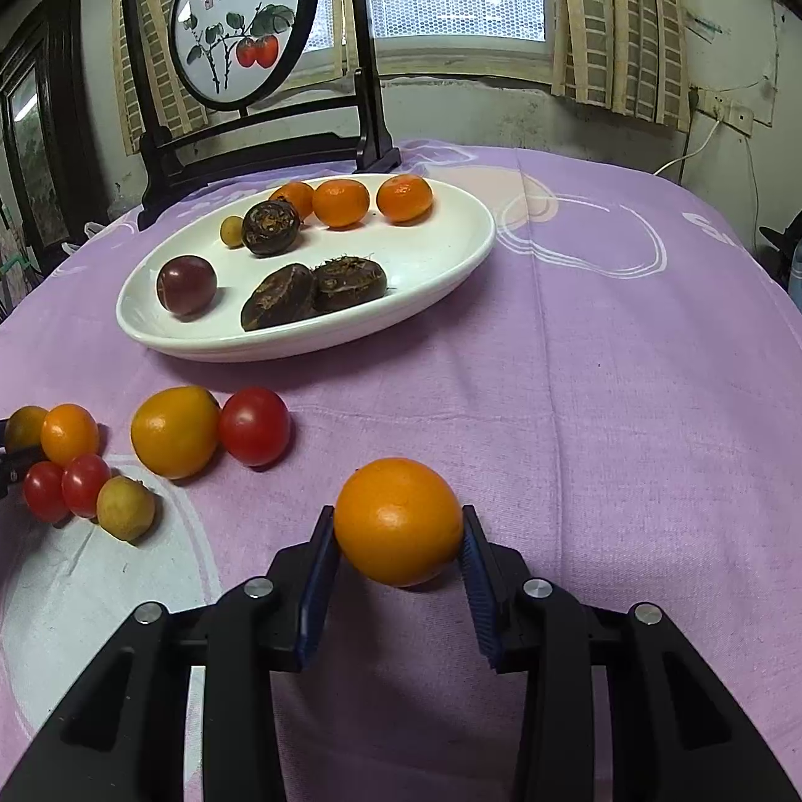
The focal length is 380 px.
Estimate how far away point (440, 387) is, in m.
0.166
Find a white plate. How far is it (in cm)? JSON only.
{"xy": [429, 257], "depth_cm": 23.0}
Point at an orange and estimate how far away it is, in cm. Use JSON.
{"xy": [398, 516], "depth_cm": 9.6}
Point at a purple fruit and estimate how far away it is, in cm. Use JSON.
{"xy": [186, 279], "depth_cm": 18.6}
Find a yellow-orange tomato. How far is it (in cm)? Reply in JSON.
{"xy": [340, 202], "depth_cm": 25.2}
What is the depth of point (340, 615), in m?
0.109
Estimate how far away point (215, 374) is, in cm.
18.2
